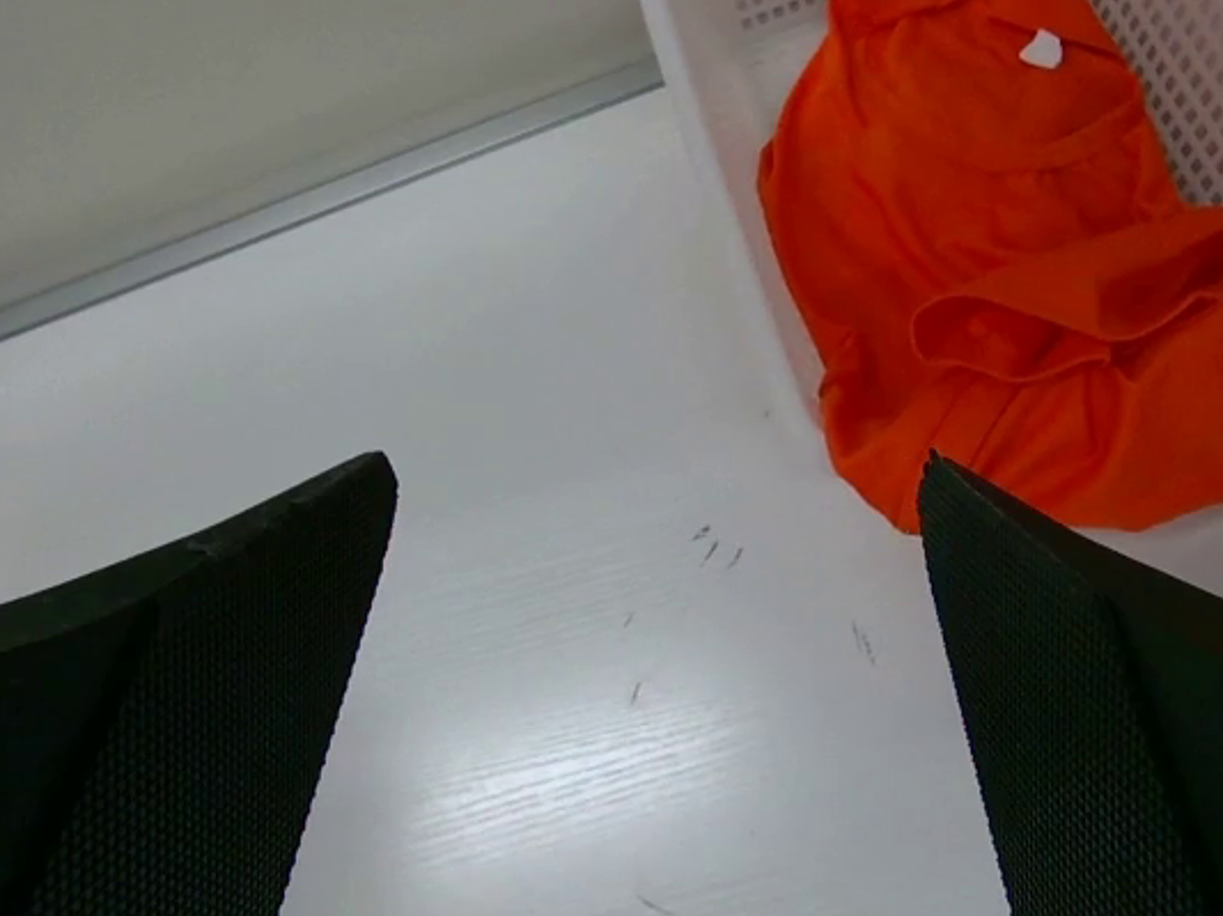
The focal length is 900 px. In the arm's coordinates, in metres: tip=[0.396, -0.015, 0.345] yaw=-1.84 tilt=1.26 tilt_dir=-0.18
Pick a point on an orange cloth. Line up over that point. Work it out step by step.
Orange cloth: at (1022, 308)
Going straight down, the gripper lands at: (844, 636)
Offset right in the picture ~ 0.085 m
Offset up in the picture ~ 0.105 m
Picture right, in the arm's axes = (cos(yaw), sin(yaw)) = (cos(-1.84), sin(-1.84)) = (-0.266, -0.964)
Picture up, in the arm's axes = (-sin(yaw), cos(yaw)) = (0.964, -0.266)
Move = offset right * picture right + offset up * picture up = 0.085 * (-0.266, -0.964) + 0.105 * (0.964, -0.266) = (0.079, -0.110) m
Goal = tip + move = (0.396, -0.015) + (0.079, -0.110) = (0.475, -0.125) m
Distance to move = sqrt(0.079**2 + (-0.110)**2) = 0.135 m
Lined up to begin with (within 0.02 m)? 0.135 >= 0.02, so no
